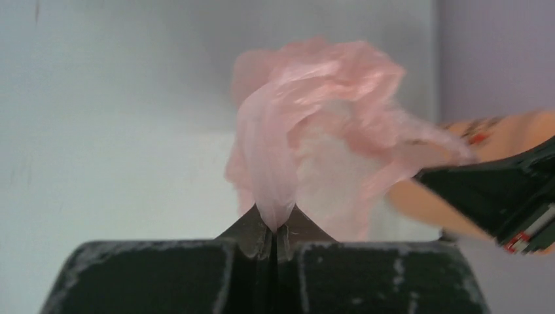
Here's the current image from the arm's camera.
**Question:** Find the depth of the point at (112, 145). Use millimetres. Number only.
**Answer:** 345

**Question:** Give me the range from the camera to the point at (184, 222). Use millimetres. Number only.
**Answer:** 391

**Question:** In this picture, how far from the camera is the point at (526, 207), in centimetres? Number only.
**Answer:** 22.4

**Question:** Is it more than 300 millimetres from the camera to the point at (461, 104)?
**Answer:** Yep.

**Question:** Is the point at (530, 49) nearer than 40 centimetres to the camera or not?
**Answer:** Nope.

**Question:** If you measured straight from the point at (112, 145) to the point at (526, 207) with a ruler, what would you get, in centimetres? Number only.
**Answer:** 42.6

